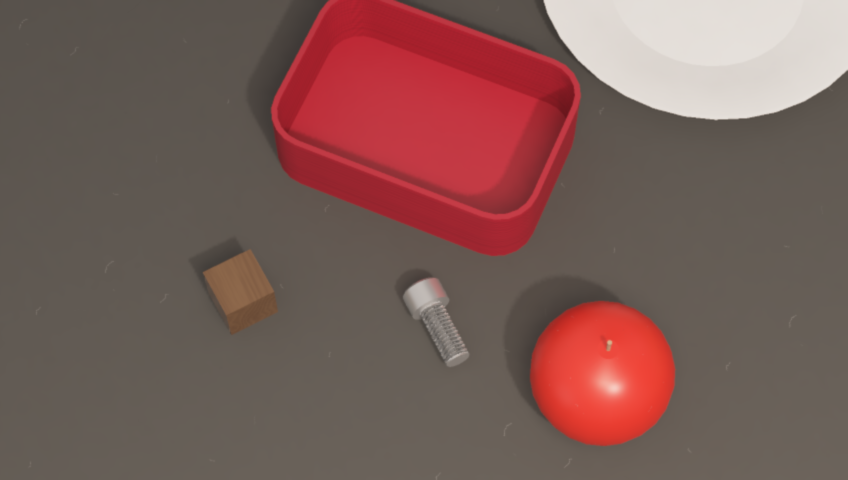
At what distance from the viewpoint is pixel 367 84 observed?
119.4cm

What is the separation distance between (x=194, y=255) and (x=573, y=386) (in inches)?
10.36

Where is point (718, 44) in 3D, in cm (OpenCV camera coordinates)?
(19.3, -12.8, 120.5)

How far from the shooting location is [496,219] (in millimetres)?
1098

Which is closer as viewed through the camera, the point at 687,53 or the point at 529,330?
the point at 529,330

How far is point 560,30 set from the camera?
119.1cm

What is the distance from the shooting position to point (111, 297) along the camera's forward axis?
1.135 m

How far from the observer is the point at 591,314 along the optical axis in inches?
41.45

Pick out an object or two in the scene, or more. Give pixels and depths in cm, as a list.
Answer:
- bin (426, 122): 118.3 cm

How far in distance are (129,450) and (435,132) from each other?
0.918 feet

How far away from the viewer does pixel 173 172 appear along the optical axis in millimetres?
1171

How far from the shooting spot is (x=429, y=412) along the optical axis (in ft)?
3.620

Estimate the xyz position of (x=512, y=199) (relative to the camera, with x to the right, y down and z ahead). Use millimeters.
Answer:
(56, -26, 1159)

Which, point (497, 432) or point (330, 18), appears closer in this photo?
point (497, 432)

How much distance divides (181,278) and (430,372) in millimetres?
166

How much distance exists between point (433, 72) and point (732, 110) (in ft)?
0.636

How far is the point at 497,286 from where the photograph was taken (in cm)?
113.8
